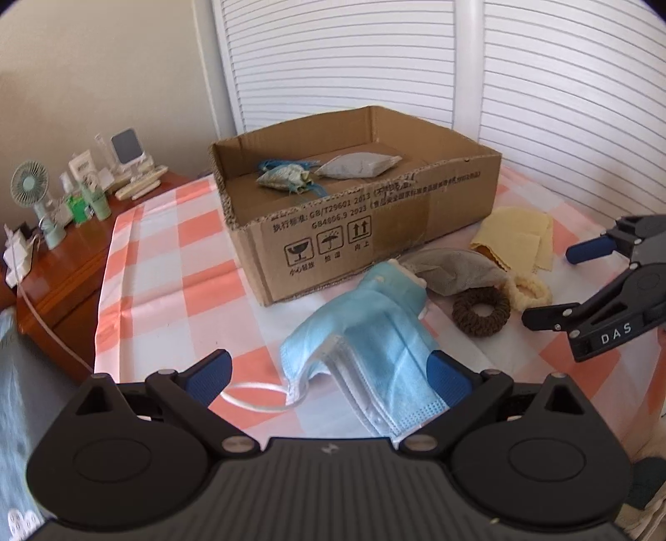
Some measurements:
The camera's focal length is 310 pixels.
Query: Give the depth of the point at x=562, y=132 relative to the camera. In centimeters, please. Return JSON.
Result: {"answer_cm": 33.9}
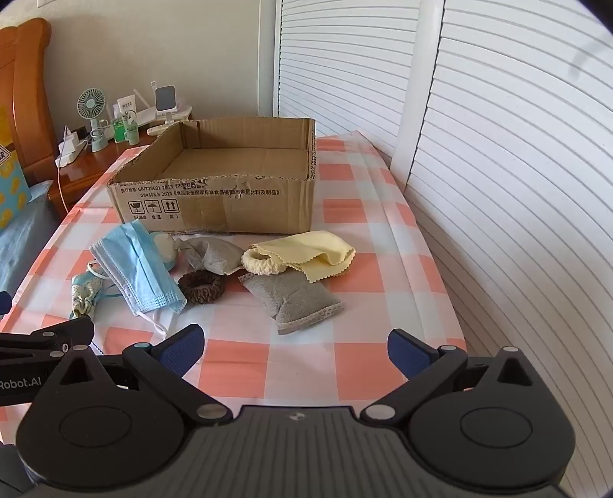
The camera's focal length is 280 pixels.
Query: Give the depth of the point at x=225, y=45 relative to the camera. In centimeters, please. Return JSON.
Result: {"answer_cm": 81.3}
